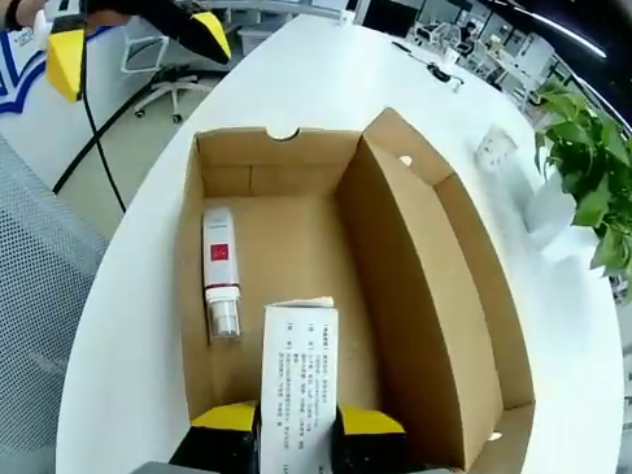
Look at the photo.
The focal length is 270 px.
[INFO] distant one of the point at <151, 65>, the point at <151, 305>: the point at <151, 65>
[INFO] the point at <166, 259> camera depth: 0.231 meters
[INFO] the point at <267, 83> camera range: 0.450 meters
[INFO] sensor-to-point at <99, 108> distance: 1.227 meters
